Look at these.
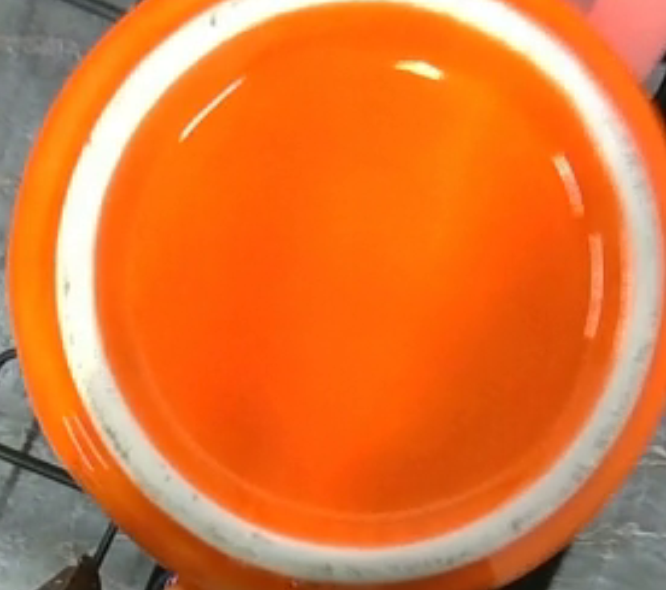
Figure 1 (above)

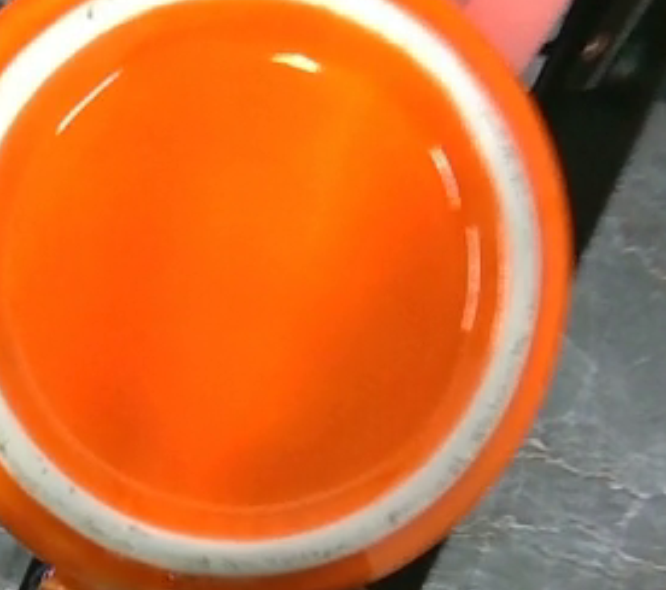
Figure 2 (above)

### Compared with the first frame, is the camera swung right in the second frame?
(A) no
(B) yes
(B)

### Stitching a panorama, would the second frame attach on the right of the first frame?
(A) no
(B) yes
(B)

